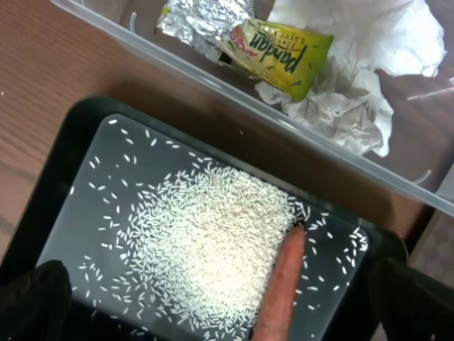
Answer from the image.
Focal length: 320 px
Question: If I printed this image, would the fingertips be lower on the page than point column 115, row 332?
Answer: no

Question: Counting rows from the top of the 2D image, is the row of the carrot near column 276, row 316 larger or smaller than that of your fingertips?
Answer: larger

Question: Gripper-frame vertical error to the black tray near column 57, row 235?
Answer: 0.097 metres down

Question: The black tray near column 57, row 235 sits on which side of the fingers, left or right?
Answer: left

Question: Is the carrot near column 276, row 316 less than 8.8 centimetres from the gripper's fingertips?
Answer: no

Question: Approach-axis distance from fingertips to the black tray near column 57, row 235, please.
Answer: about 0.139 metres

